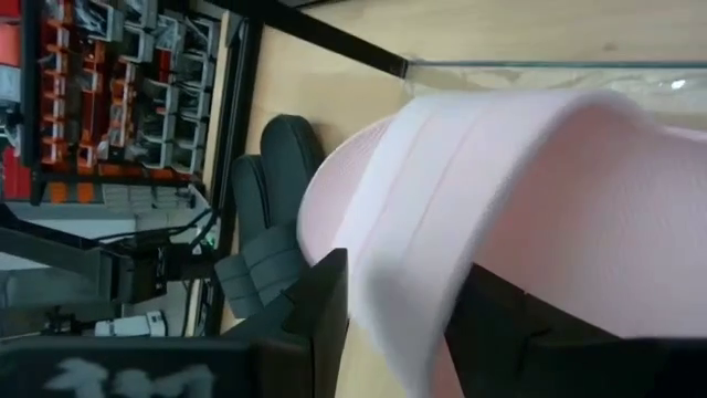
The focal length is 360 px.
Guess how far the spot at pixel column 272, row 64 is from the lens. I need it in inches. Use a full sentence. The spot at pixel column 272, row 64 lies at roughly 17.5 inches from the camera.
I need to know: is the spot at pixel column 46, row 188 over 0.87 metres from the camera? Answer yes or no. Yes.
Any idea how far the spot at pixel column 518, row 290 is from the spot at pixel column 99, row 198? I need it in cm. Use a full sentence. The distance of the spot at pixel column 518, row 290 from the spot at pixel column 99, row 198 is about 274.6 centimetres.
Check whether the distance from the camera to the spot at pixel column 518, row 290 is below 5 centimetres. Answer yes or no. No.
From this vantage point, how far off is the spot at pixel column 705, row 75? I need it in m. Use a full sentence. Looking through the camera, the spot at pixel column 705, row 75 is about 0.139 metres away.
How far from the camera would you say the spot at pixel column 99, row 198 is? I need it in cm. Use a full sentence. Seen from the camera, the spot at pixel column 99, row 198 lies at a depth of 225.6 centimetres.
